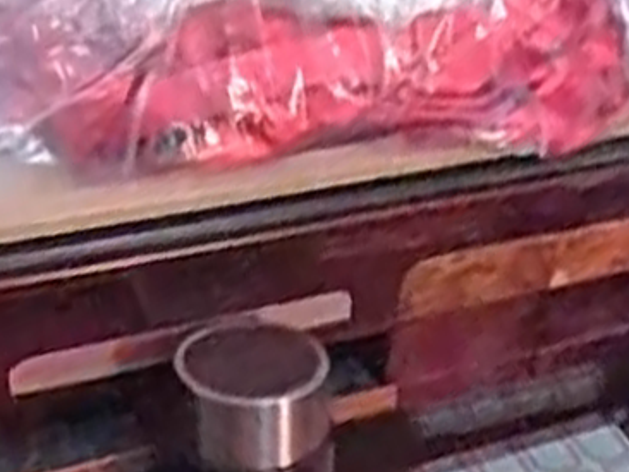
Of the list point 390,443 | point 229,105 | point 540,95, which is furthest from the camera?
point 390,443

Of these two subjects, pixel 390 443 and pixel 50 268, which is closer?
pixel 50 268

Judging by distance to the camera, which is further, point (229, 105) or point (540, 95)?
point (540, 95)

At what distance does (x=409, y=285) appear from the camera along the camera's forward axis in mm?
555

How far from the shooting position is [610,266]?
61.0 centimetres

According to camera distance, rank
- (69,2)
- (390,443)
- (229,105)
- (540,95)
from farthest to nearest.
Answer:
(390,443), (540,95), (229,105), (69,2)

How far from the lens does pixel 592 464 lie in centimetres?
76.5

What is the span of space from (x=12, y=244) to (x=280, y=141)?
0.109 meters

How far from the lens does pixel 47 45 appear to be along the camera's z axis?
1.469 feet

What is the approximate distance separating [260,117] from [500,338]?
17.8 cm

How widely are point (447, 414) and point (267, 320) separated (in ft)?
0.424

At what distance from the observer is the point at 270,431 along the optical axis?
47.7cm

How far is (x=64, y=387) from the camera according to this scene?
0.494 metres

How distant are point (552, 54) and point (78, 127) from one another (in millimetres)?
196

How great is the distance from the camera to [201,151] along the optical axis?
48.4 centimetres

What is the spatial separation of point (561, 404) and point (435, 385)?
0.300 ft

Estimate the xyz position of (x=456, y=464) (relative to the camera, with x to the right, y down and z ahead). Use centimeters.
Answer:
(8.0, 13.0, 75.2)

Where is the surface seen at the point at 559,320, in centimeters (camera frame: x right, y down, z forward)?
(11.3, 3.9, 61.1)

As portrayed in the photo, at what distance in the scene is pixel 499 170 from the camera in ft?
1.778

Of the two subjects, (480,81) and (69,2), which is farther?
(480,81)

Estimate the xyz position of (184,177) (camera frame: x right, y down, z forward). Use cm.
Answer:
(-4.9, -2.2, 48.5)

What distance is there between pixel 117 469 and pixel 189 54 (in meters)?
0.171

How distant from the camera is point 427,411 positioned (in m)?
0.603
